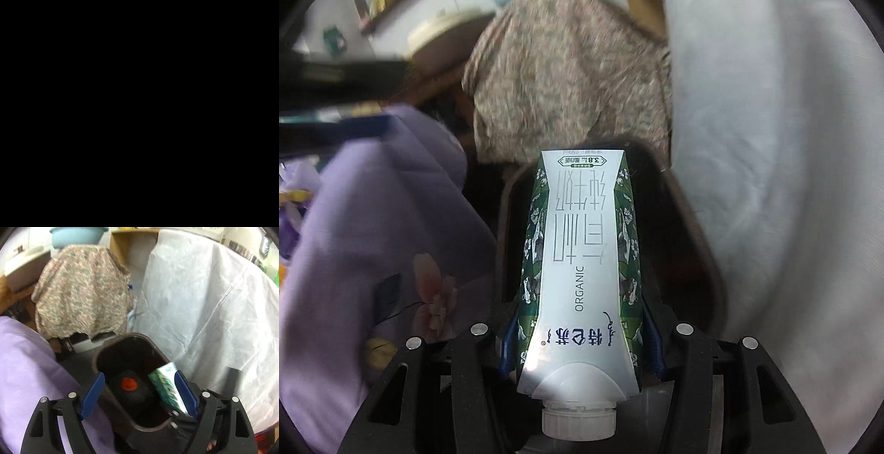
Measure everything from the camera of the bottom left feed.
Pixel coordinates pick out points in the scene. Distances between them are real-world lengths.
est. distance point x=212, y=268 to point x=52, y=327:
74.0 cm
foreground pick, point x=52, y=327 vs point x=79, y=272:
point x=79, y=272
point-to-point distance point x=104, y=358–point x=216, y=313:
36.2 cm
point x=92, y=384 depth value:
8.2 cm
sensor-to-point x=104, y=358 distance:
36.1 cm
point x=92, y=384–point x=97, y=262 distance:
53.8 cm
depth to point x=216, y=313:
22.4 cm
